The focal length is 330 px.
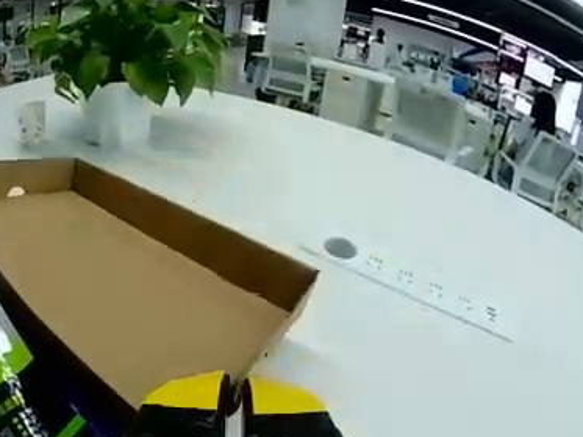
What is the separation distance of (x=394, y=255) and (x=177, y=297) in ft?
0.978

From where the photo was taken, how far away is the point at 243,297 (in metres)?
0.223

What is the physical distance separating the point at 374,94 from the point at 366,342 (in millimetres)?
2997

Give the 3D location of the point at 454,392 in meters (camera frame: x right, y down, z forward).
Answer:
(0.155, 0.155, 0.246)

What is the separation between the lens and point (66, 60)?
1.349 ft

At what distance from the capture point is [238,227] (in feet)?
1.309

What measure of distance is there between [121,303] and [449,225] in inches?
19.86

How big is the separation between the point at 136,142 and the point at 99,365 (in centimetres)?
54.0

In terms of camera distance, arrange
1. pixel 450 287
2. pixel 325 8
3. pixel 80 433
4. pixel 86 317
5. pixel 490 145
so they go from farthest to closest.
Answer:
pixel 325 8
pixel 490 145
pixel 450 287
pixel 86 317
pixel 80 433

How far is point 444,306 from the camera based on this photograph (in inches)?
13.54

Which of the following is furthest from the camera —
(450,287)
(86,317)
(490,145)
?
(490,145)

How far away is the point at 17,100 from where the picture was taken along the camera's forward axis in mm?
804

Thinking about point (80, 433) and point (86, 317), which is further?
point (86, 317)

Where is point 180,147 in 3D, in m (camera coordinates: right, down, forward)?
(-0.205, -0.135, 0.583)

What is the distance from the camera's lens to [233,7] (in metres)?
5.133

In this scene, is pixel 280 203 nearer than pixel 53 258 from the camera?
No

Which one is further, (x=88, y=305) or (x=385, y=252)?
(x=385, y=252)

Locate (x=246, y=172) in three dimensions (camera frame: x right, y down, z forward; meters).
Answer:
(-0.073, -0.076, 0.535)

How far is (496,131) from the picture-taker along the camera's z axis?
8.690ft

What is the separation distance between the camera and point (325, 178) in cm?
56.9

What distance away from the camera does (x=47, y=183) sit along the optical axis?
276 mm

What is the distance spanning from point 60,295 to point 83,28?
0.455 meters

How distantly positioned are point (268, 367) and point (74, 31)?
1.842 ft
